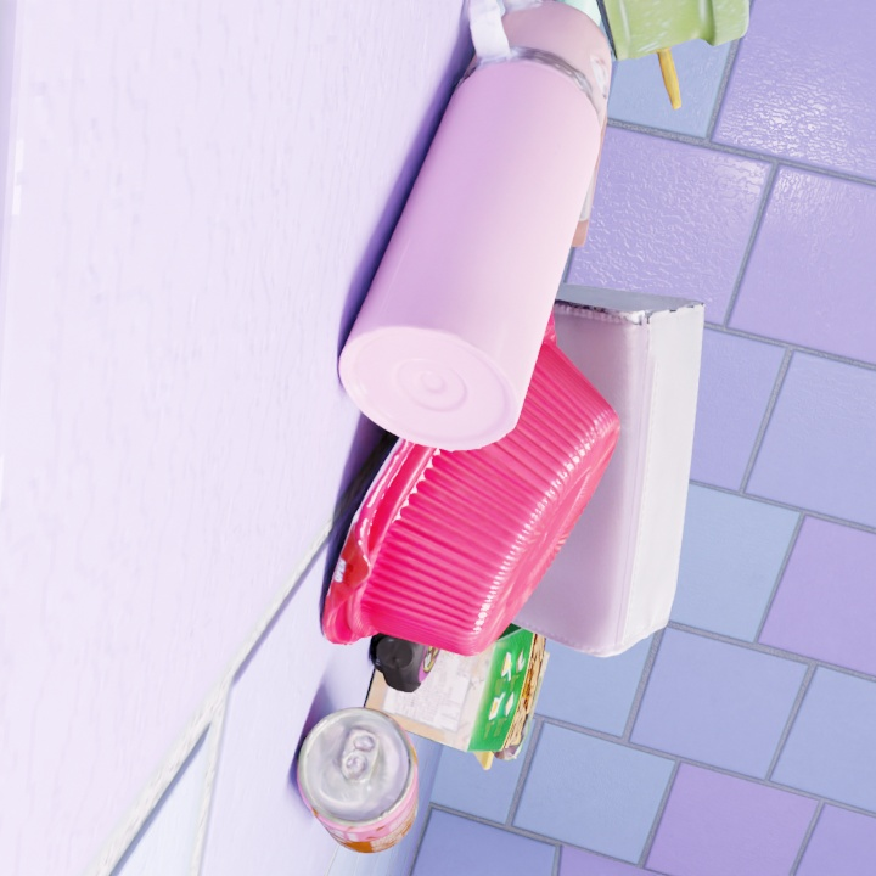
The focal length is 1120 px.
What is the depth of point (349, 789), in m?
0.554
